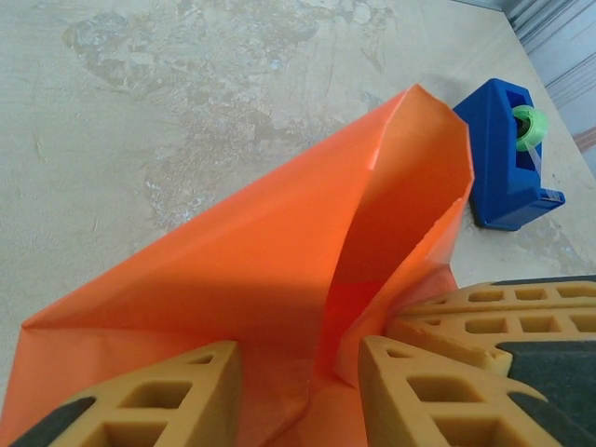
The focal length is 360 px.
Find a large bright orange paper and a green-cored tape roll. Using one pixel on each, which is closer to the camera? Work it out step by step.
Large bright orange paper: at (294, 269), depth ≈ 8.1 cm
Green-cored tape roll: at (526, 114), depth ≈ 37.4 cm
Comparison: 8.1 < 37.4
Closer to the camera: large bright orange paper
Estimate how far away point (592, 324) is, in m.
0.087
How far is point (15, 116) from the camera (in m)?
0.242
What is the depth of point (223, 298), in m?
0.085
